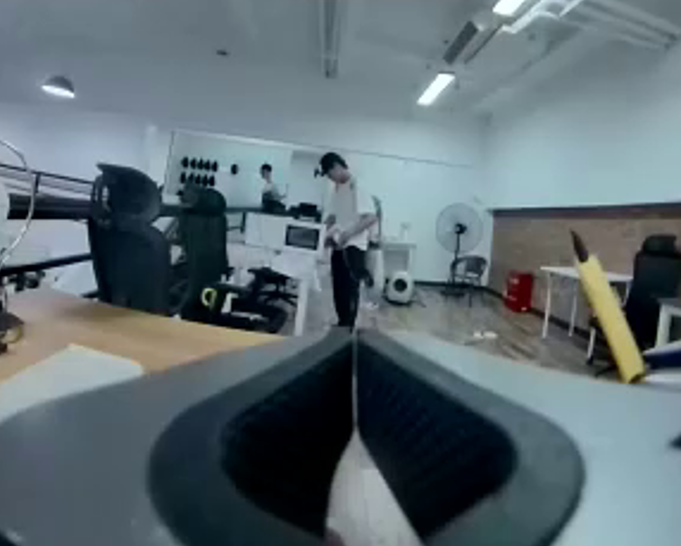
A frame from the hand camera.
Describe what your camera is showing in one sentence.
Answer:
A wide view of a bright, white-walled workspace with desks, black office chairs and a fan, where a person in a cap stands beyond the dark gripper in the foreground.
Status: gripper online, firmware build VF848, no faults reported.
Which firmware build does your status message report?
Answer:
VF848
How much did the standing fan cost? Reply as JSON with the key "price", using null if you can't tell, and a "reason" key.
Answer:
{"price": null, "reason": "The photo doesn't show what the fan cost."}
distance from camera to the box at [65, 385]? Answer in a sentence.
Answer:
In camera coordinates, the box at [65, 385] has a depth of 0.46 metres.
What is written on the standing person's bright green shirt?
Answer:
The shirt is white, not green.
